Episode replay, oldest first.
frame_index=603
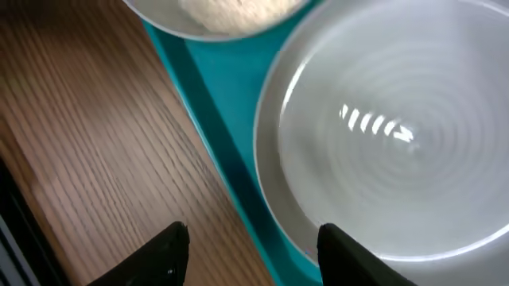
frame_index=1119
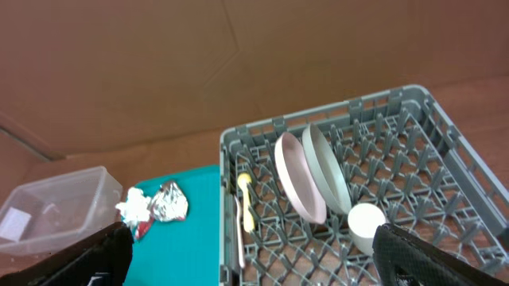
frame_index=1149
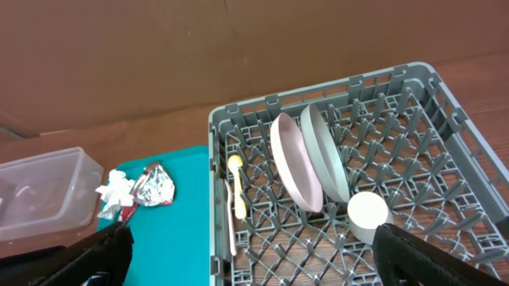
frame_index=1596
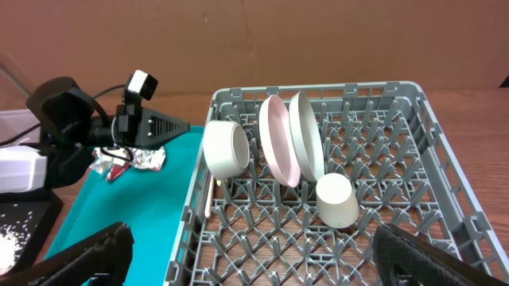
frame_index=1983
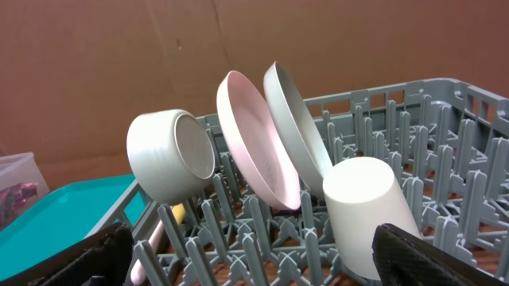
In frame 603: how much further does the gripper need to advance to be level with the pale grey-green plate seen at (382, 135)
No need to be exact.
73 millimeters
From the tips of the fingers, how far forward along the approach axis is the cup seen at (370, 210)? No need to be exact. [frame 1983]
80 millimeters
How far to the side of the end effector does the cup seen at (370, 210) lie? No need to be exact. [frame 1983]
right by 86 millimeters
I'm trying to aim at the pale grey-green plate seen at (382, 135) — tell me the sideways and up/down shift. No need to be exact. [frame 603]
right by 79 millimeters and up by 10 millimeters
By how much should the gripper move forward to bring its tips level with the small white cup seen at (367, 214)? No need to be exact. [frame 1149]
233 millimeters
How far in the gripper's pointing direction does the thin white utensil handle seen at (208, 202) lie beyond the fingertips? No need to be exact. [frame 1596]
353 millimeters
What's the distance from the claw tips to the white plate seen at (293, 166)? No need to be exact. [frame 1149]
334 millimeters
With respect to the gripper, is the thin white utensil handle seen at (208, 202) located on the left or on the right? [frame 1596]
left
